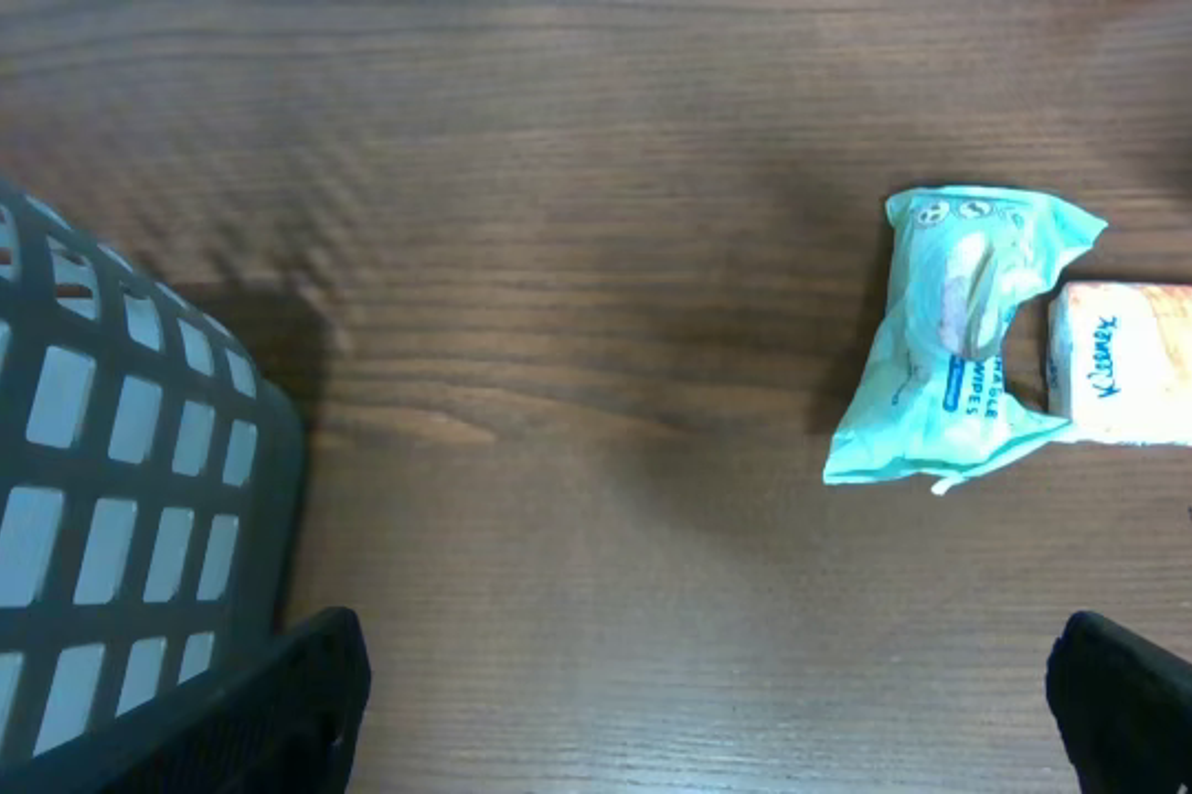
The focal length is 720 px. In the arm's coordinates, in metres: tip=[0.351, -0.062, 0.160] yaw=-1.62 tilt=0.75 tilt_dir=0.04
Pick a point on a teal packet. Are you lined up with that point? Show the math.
Teal packet: pixel (990, 241)
Going straight down, the gripper lands at: (733, 629)
Offset right in the picture ≈ 0.088 m
Offset up in the picture ≈ 0.126 m
Picture right, in the arm's axes = (cos(yaw), sin(yaw)) = (cos(-1.62), sin(-1.62)) = (-0.049, -0.999)
Picture up, in the arm's axes = (-sin(yaw), cos(yaw)) = (0.999, -0.049)
Move = offset right * picture right + offset up * picture up = 0.088 * (-0.049, -0.999) + 0.126 * (0.999, -0.049) = (0.122, -0.094) m
Goal = tip + move = (0.351, -0.062) + (0.122, -0.094) = (0.473, -0.156) m
Length of the move = sqrt(0.122^2 + (-0.094)^2) = 0.154 m
Lined up (within 0.02 m)? 0.154 >= 0.02, so no
